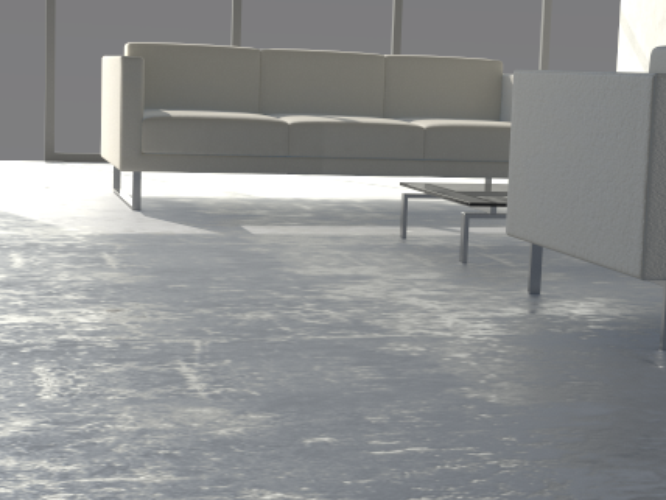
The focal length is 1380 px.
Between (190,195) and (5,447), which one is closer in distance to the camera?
(5,447)

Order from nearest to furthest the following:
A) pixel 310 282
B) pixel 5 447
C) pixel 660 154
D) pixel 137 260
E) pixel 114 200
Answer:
pixel 5 447 < pixel 660 154 < pixel 310 282 < pixel 137 260 < pixel 114 200

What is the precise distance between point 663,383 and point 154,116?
318 cm

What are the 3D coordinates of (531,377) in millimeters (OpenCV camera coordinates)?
(382, 246, 2635)

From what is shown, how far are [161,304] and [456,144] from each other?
259 centimetres

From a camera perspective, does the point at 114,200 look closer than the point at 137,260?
No

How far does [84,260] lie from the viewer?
4016 millimetres

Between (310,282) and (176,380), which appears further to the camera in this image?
(310,282)

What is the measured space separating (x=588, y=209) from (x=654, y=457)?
3.71 ft

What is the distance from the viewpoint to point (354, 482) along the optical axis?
193 centimetres

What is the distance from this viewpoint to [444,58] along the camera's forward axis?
6267 mm

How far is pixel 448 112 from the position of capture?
6299 mm

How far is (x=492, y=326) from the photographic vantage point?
3171mm

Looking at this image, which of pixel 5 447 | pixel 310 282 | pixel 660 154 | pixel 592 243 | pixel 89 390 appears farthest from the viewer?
pixel 310 282

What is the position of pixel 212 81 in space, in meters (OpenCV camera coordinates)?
(-0.52, -0.72, 6.01)

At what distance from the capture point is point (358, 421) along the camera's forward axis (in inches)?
89.4

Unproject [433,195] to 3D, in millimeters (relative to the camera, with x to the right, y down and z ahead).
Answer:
(331, -179, 4523)

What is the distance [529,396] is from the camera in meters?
2.48

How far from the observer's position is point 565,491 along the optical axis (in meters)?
1.91

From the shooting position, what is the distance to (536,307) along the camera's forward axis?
11.3 feet

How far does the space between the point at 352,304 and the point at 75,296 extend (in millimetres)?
670

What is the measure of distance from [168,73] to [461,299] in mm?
2779

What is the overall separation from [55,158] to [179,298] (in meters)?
4.58
